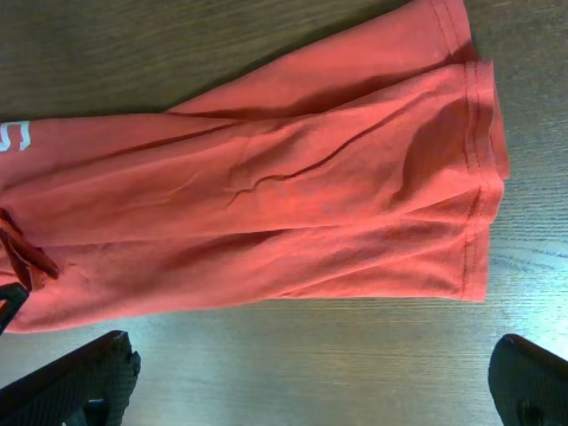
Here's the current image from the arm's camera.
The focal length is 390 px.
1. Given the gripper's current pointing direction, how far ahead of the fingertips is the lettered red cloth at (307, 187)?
I'd say 16.4 cm.
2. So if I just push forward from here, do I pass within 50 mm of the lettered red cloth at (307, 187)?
Yes.
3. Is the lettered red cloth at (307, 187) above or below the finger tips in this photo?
In the photo, the lettered red cloth at (307, 187) is above the finger tips.
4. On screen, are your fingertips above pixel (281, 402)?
Yes.
